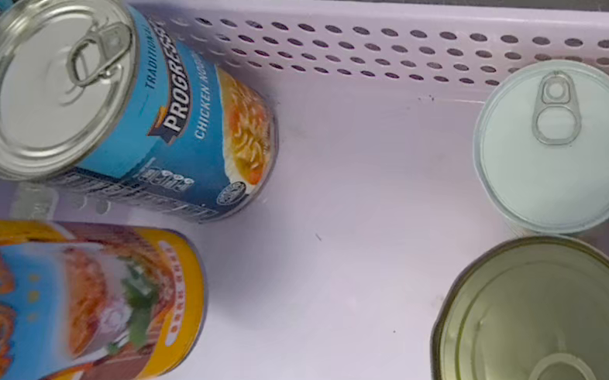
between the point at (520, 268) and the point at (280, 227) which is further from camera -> That would be the point at (280, 227).
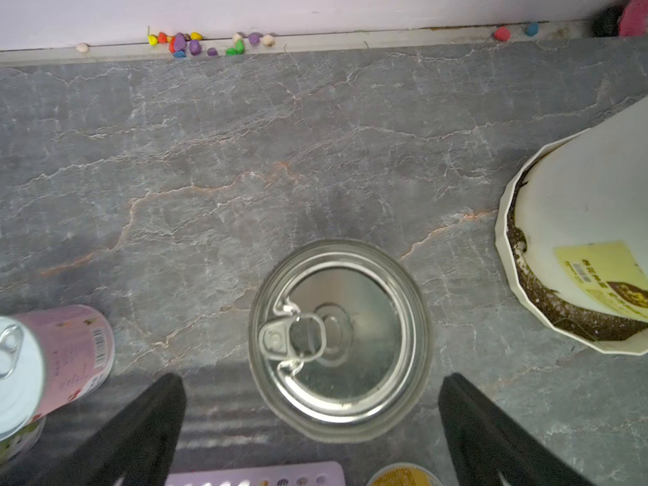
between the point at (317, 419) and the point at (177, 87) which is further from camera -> That would be the point at (177, 87).
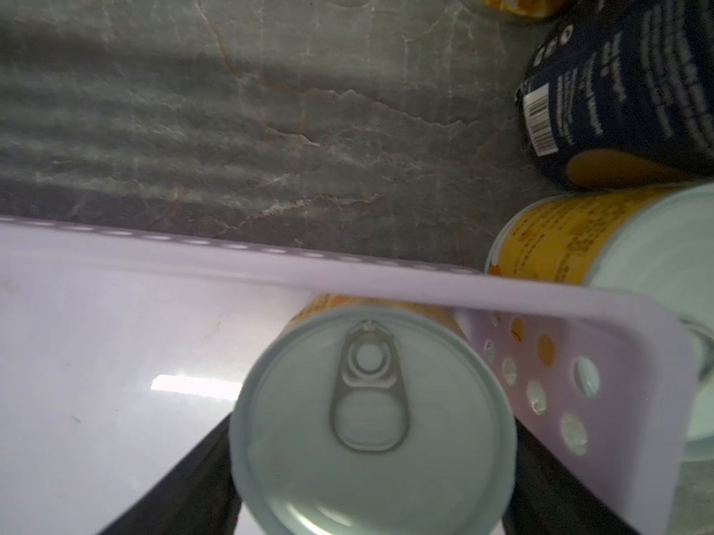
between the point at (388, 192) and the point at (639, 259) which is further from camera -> That would be the point at (388, 192).
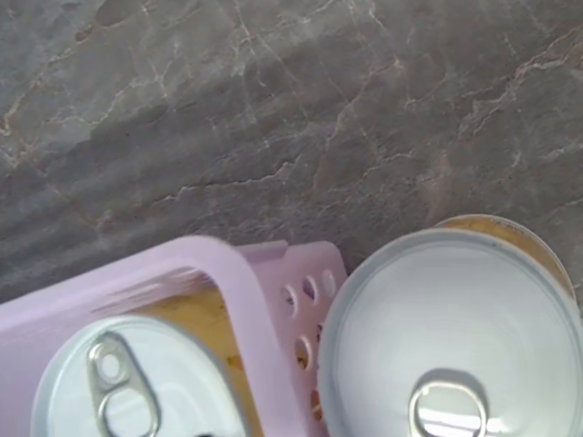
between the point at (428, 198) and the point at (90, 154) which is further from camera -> That would be the point at (90, 154).
